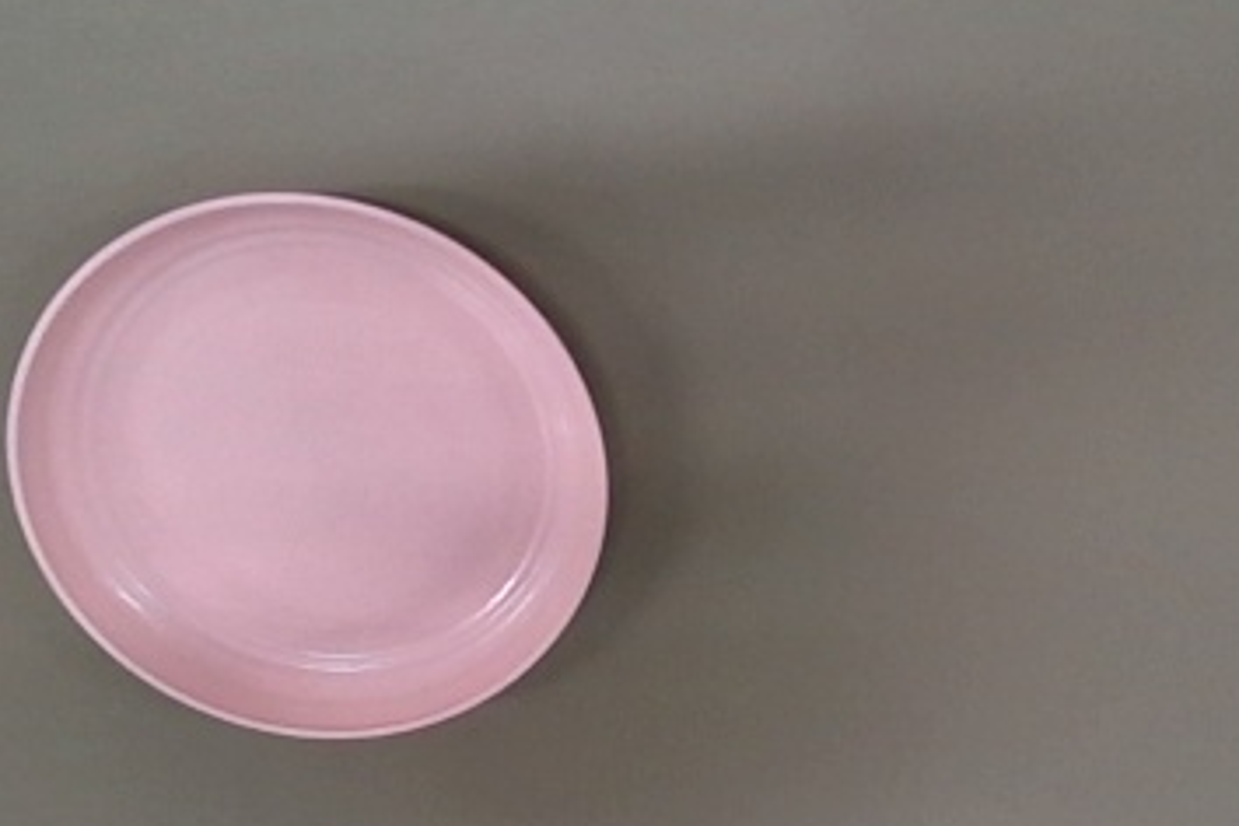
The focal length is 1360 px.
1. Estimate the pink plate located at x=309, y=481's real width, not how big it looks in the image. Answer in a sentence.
The width of the pink plate located at x=309, y=481 is 19.6 centimetres.
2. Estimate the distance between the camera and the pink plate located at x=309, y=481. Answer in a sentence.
The pink plate located at x=309, y=481 lies at roughly 47.7 centimetres from the camera.
